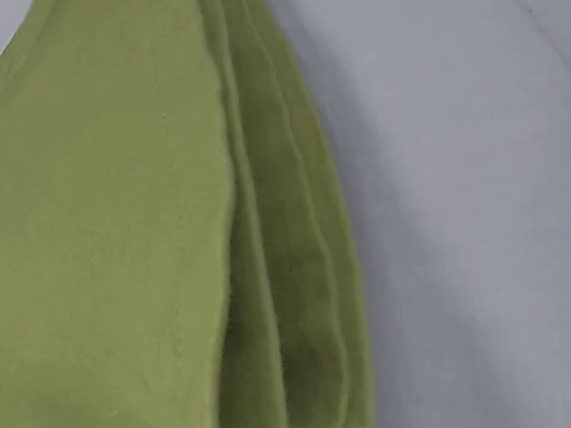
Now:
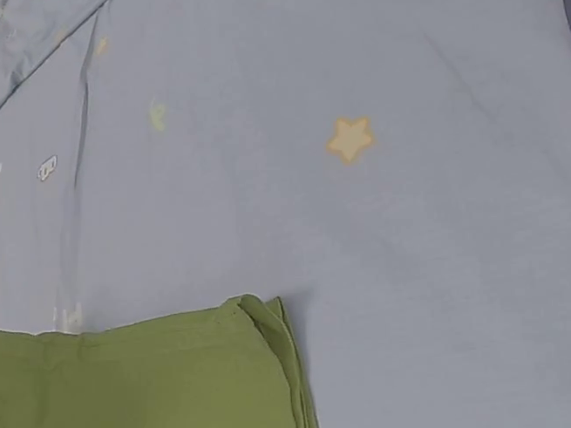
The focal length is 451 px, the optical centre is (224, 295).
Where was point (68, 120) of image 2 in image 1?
out of view
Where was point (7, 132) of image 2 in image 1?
out of view
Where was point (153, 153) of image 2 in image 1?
out of view
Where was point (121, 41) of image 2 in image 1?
out of view
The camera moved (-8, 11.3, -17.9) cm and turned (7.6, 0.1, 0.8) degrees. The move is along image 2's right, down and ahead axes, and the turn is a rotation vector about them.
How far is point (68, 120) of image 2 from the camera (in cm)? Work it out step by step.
In image 1: out of view, so can't triangulate
Estimated depth ≈ 58.2 cm
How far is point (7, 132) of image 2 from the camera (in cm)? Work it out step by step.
In image 1: out of view, so can't triangulate
Estimated depth ≈ 76.8 cm
